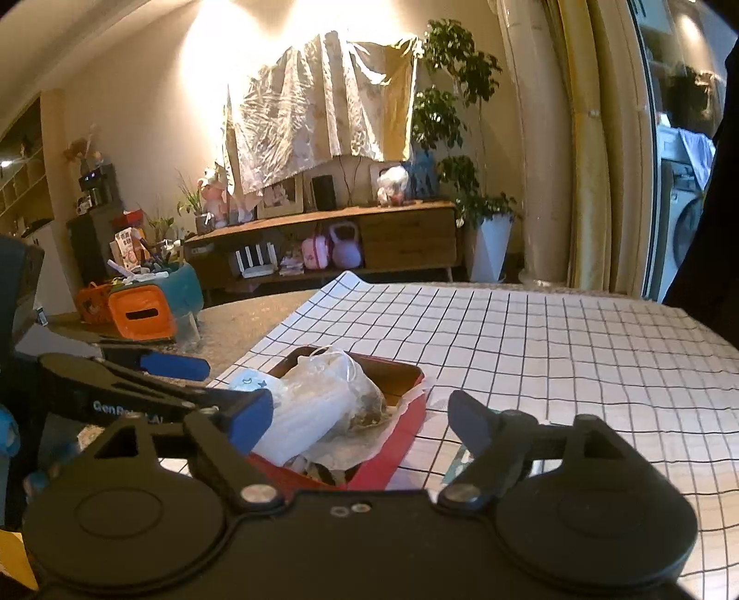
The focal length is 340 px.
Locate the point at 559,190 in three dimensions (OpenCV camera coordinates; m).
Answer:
(0.943, -0.605, 1.393)

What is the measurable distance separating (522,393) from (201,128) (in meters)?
2.323

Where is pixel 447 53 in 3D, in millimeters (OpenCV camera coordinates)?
(419, -1307, 1316)

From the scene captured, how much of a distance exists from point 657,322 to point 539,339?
0.264m

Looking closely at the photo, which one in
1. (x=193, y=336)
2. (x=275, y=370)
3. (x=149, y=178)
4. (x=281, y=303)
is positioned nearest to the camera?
(x=275, y=370)

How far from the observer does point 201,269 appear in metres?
2.010

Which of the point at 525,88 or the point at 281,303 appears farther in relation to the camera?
the point at 525,88

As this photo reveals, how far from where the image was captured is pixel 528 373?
0.421m

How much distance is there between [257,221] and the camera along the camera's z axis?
6.630 feet

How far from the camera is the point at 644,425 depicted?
0.284 metres

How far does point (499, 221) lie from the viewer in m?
1.619

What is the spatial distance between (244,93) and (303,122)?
0.459 m

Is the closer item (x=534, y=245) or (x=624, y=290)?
(x=624, y=290)

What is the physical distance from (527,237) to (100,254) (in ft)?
9.189

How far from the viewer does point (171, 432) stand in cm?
7.7

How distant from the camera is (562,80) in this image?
44.26 inches

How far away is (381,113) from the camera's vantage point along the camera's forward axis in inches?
65.56

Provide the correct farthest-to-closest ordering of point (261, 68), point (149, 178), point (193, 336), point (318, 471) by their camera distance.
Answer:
point (149, 178) > point (261, 68) > point (193, 336) > point (318, 471)

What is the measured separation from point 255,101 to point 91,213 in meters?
1.440

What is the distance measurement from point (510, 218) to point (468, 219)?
234 millimetres

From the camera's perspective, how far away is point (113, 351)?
0.206 m

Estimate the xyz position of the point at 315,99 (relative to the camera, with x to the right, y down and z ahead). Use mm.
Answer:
(-268, -1202, 1639)

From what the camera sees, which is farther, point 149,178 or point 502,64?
point 149,178
